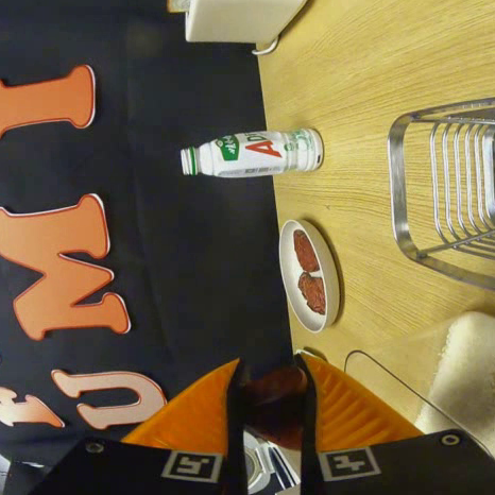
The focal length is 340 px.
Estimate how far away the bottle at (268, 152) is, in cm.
41.7
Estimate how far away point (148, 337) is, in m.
0.76
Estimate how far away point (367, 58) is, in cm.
28.9
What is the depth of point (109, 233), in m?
0.71
